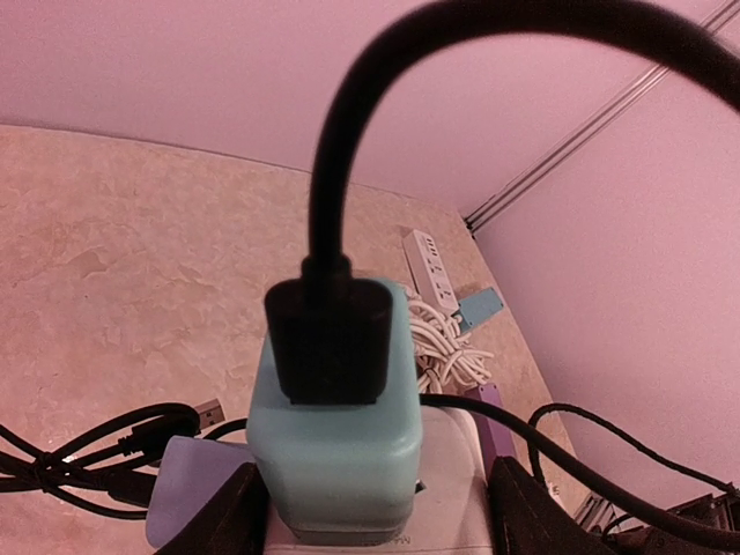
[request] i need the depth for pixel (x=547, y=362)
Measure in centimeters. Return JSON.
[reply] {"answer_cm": 85.4}
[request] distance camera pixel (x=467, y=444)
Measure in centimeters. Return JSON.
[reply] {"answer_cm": 9.9}
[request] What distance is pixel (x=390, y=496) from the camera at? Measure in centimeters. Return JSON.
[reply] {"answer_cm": 6.2}
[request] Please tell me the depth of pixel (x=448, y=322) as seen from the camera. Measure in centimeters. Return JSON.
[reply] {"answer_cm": 52.9}
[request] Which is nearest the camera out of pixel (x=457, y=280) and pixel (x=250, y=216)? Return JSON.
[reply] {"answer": "pixel (x=250, y=216)"}
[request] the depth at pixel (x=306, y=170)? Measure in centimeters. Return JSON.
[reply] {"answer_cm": 64.2}
